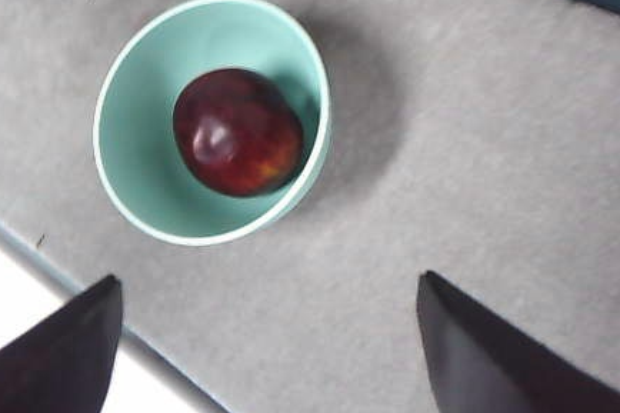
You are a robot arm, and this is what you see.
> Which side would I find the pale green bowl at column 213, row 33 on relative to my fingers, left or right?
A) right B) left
B
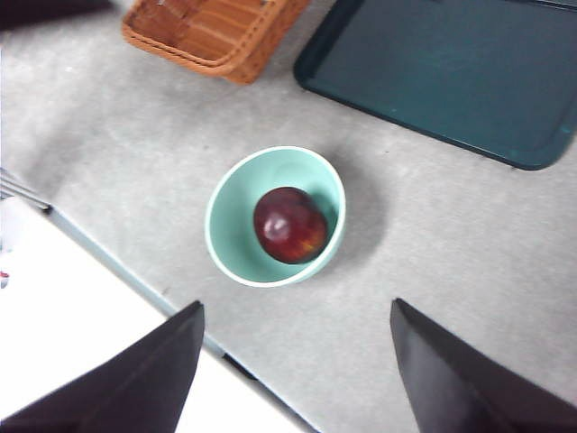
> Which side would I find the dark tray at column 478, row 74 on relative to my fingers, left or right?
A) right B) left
A
